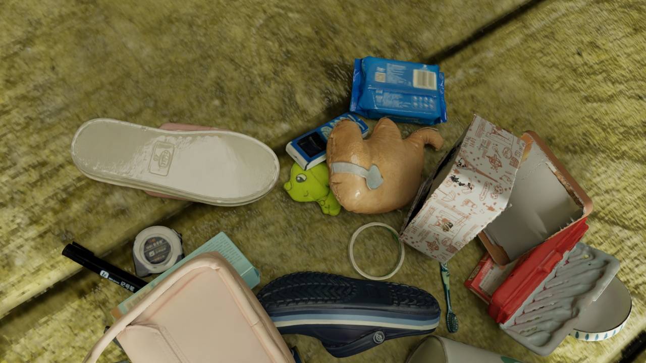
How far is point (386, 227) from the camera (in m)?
0.683
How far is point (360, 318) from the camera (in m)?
0.581
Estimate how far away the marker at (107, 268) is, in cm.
61.4
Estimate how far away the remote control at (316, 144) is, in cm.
68.6
